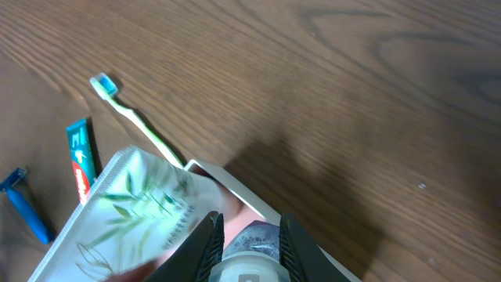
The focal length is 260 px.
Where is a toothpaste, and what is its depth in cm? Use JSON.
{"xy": [84, 171], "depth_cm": 31.8}
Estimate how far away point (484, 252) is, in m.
0.243
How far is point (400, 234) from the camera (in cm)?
25.9
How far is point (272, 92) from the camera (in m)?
0.311
